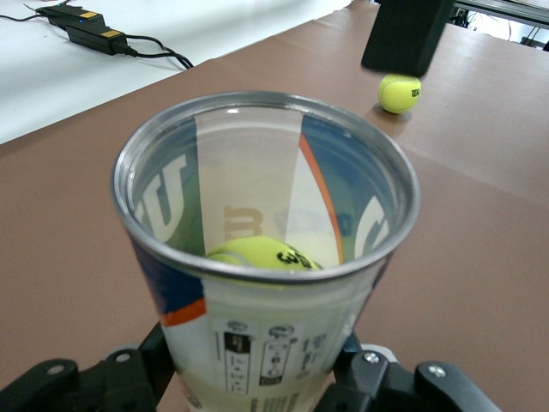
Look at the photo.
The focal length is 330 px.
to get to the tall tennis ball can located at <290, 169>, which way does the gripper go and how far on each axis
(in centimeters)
right: 1.6 cm, up: 8.1 cm, back: 1.8 cm
